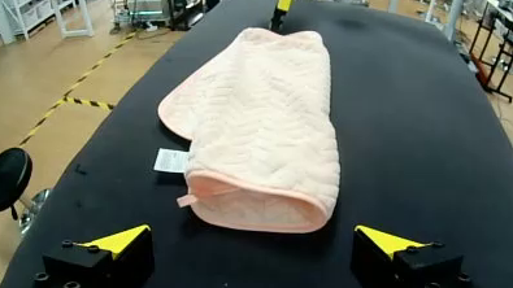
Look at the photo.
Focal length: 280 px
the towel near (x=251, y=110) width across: 167 millimeters
